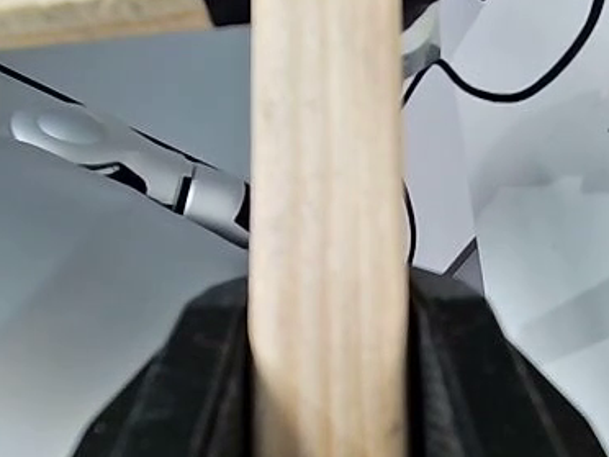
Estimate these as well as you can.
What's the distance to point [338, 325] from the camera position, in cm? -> ~6.9 centimeters
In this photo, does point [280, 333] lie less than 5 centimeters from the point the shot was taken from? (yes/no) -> no
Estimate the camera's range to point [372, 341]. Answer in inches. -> ~2.7 inches
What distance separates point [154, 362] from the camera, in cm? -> ~6.2 centimeters
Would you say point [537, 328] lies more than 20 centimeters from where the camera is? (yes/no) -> yes
